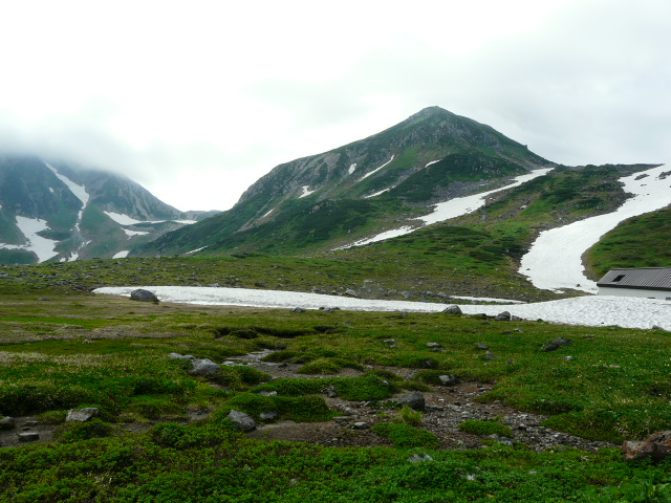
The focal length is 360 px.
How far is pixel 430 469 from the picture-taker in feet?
37.9

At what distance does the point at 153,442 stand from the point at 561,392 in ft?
66.5

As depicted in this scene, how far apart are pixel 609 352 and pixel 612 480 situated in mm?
20323

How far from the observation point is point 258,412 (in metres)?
16.7

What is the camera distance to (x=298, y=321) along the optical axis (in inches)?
1843

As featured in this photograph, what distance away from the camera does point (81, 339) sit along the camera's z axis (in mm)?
29641

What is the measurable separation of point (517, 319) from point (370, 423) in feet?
134

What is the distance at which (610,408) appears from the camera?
16.8 metres

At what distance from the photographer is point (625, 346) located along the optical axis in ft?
97.9

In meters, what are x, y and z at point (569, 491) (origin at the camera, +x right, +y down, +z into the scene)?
(6.86, 7.04, 10.57)

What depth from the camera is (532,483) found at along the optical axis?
430 inches

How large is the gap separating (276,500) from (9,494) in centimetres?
718

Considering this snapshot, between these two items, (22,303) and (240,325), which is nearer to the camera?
(240,325)

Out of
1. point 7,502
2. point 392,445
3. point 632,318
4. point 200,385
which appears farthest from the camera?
point 632,318

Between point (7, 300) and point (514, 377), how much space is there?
7280 cm

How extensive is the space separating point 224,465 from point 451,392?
14.9 m

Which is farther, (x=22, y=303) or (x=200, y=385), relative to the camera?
(x=22, y=303)

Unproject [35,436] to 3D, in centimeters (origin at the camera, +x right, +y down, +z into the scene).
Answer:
(-1069, 659, 1285)

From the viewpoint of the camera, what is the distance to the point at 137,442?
1280cm

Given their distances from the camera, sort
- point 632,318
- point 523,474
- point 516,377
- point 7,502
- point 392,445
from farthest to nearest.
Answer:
point 632,318, point 516,377, point 392,445, point 523,474, point 7,502

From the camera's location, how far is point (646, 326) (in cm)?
4328

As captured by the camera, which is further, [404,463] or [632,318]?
[632,318]

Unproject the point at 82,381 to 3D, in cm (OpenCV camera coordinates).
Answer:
(-1211, 624, 1727)
